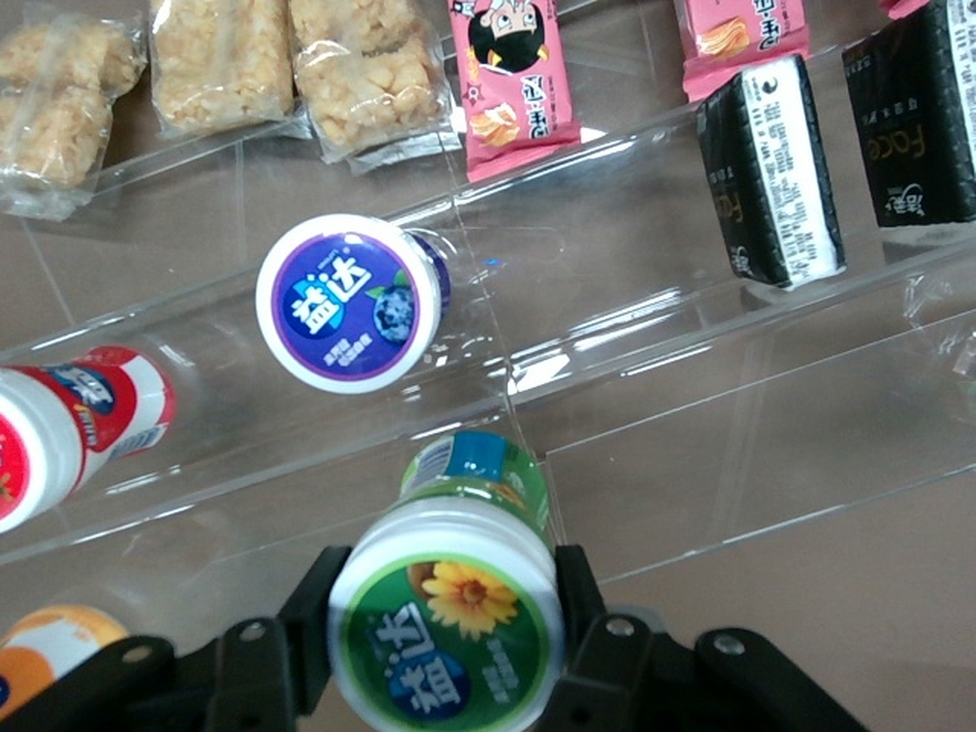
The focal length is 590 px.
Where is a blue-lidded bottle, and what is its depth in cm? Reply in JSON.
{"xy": [349, 302], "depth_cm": 17.6}
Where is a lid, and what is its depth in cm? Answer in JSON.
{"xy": [444, 619], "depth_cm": 12.5}
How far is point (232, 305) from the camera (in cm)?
34.5
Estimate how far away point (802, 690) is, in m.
0.087
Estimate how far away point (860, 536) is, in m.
0.363
